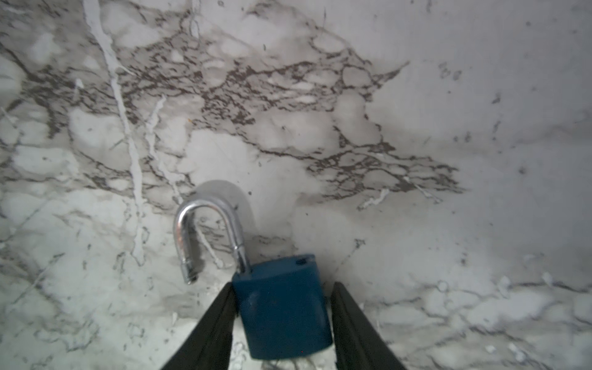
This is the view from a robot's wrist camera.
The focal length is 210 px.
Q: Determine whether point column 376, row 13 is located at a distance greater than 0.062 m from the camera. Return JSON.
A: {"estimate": true}
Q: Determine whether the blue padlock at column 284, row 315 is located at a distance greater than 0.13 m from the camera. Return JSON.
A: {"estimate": false}
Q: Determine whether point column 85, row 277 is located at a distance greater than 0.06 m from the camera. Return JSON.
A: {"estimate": true}
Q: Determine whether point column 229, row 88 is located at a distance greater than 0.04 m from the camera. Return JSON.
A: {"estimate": true}
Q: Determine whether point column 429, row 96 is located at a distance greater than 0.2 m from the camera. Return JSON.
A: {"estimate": false}
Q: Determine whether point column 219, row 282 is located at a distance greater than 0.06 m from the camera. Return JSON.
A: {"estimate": true}
